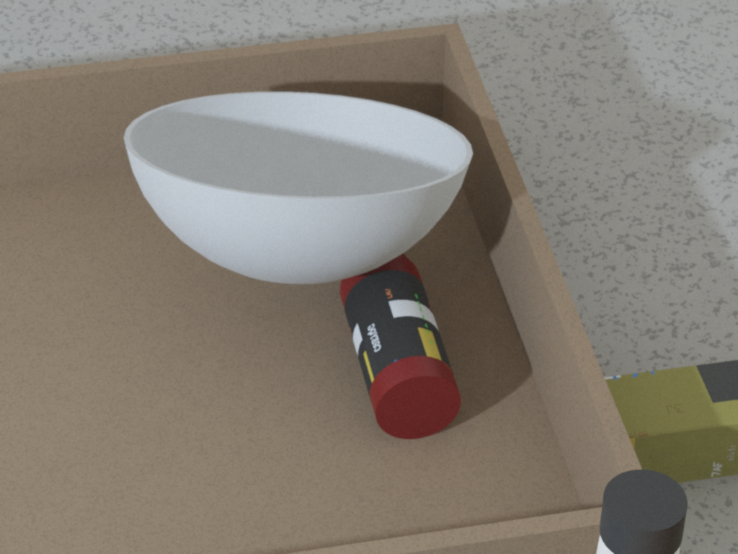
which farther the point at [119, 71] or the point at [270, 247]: the point at [119, 71]
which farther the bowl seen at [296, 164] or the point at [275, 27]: the point at [275, 27]
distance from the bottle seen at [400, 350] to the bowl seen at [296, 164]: 16 cm
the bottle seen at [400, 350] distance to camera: 108 cm
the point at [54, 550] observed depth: 104 cm
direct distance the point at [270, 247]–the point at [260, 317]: 12 cm
